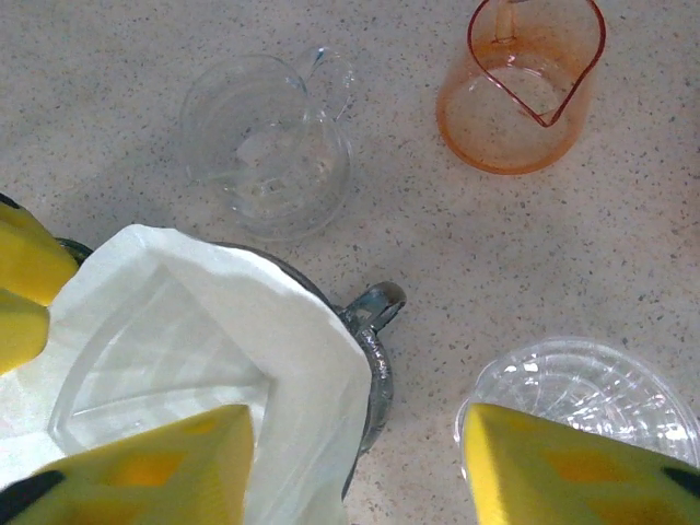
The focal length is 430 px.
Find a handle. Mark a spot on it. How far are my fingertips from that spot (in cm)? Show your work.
Where the fingertips would meet: pixel (357, 425), depth ≈ 9.3 cm
Handle: pixel (329, 86), depth ≈ 35.0 cm
Ahead = object depth − fingertip depth = 35.0 − 9.3 = 25.7 cm
Right of the fingertips ≈ -1.9 cm
Down from the fingertips ≈ -18.2 cm
Total distance = √(ahead² + right² + down²) = √(25.7² + (-1.9)² + (-18.2)²) = 31.5 cm
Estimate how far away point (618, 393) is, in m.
0.209
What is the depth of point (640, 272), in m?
0.285
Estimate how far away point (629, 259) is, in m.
0.287
